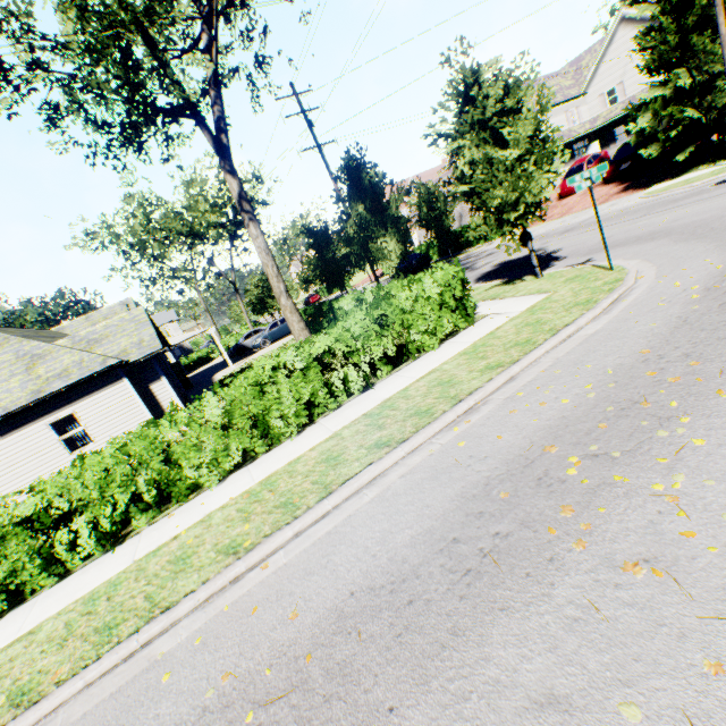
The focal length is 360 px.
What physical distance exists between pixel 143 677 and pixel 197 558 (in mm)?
1519

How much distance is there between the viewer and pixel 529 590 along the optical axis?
2.95 m

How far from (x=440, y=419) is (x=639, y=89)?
44.7 m

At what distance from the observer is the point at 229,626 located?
401cm

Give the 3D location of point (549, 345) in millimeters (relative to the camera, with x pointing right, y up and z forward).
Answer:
(3494, 329, 6797)

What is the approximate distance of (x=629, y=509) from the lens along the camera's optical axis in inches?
126

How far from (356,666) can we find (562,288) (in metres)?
9.50

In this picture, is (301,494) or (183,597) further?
(301,494)

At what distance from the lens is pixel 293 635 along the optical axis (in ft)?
11.6

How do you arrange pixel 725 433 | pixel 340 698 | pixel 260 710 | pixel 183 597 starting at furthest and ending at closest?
1. pixel 183 597
2. pixel 725 433
3. pixel 260 710
4. pixel 340 698

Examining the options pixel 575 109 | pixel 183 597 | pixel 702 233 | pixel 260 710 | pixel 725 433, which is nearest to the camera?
pixel 260 710

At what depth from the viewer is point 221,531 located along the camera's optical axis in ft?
18.8

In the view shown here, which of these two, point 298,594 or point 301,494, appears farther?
point 301,494

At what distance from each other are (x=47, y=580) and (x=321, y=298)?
60.9m

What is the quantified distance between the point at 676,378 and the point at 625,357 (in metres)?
0.98

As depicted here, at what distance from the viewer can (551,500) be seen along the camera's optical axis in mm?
3658

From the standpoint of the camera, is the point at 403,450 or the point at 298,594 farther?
the point at 403,450

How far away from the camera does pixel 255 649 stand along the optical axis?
11.8ft

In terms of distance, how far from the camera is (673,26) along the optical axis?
1506cm

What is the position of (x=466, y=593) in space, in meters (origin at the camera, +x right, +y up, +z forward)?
(0.90, -2.01, 3.15)

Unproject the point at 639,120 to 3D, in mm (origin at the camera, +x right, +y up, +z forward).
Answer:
(13364, 11717, 17562)

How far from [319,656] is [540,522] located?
2367 millimetres

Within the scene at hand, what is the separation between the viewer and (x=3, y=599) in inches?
267
